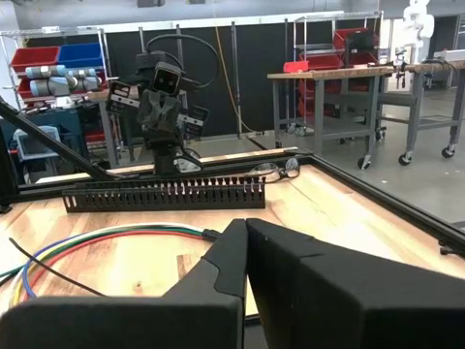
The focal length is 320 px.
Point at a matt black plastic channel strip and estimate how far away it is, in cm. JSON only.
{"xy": [223, 193], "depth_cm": 58.9}
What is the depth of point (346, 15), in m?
4.515
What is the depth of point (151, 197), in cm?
61.0
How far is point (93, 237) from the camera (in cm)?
51.3
